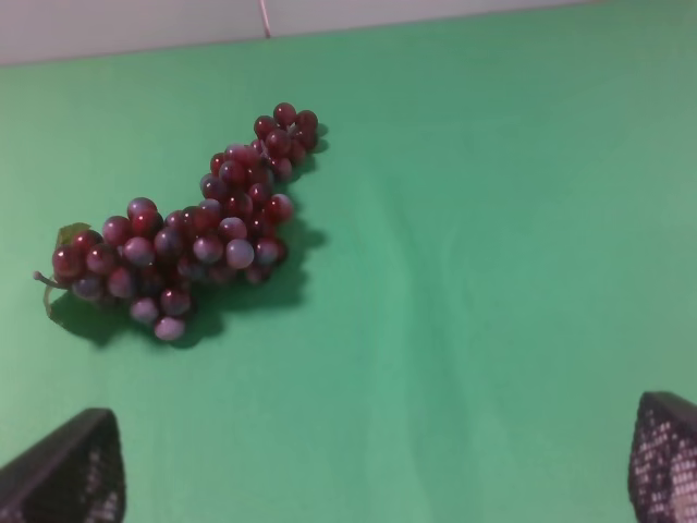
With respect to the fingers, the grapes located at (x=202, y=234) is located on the left.
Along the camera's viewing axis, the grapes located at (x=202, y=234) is 41.0 centimetres out.
